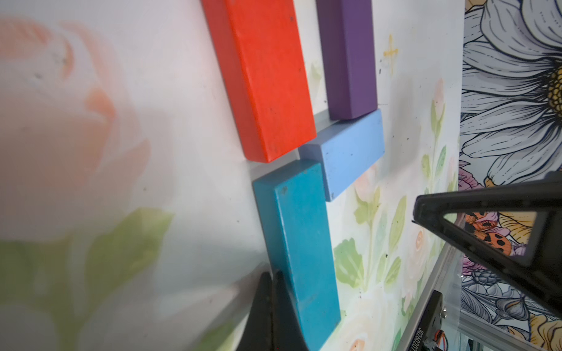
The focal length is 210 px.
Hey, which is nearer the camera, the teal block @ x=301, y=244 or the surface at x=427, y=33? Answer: I'd say the teal block @ x=301, y=244.
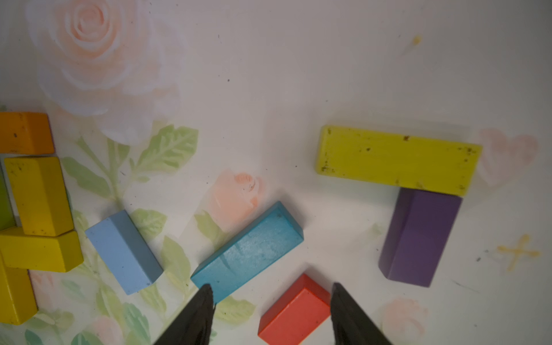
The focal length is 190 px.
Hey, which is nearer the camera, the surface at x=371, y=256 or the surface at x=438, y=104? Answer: I'd say the surface at x=438, y=104.
